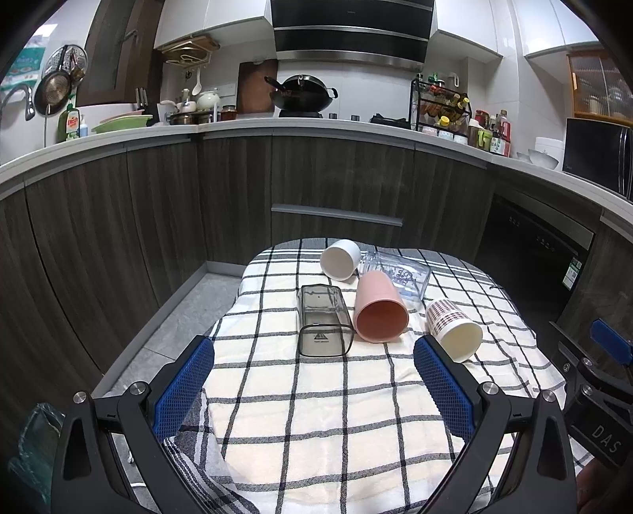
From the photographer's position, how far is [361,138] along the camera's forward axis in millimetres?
867

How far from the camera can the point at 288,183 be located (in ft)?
3.31

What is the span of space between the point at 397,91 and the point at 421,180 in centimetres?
77.2

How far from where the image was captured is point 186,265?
1.07 metres

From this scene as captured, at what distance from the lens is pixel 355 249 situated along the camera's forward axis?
0.46 m

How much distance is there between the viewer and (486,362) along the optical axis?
0.28 meters

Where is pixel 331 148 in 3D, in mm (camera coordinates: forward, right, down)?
(906, 74, -490)

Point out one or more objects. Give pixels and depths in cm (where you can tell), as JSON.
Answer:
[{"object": "clear glass cup", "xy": [404, 277]}, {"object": "pink cup", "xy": [379, 307]}, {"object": "checked cloth", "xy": [317, 415], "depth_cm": 22.4}, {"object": "smoky square cup", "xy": [323, 322]}, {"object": "white cup", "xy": [340, 259], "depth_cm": 44.4}, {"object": "red-patterned paper cup", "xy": [455, 328], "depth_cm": 26.4}]

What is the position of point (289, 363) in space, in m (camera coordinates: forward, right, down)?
(0.287, -0.031, 0.118)

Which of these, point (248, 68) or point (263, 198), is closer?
point (263, 198)

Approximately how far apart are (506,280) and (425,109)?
3.436ft

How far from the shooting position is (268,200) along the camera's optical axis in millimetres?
1058

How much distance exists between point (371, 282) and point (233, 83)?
1.66 metres

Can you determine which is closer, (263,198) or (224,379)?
(224,379)

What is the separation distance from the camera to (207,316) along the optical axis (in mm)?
1034

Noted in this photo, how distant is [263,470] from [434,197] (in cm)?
107.7

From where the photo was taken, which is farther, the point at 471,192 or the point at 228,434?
the point at 471,192

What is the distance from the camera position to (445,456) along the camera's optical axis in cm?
16.9
